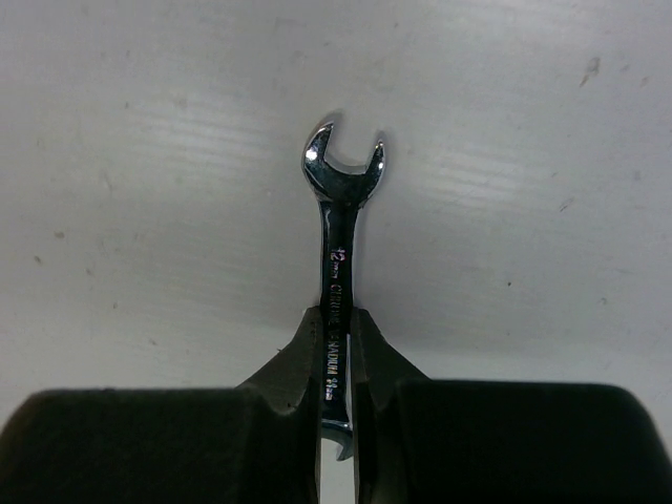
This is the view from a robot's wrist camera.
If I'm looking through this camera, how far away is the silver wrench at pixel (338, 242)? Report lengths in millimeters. 132 mm.
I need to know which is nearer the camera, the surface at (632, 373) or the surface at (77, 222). the surface at (77, 222)
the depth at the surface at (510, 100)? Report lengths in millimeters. 111 mm, roughly.
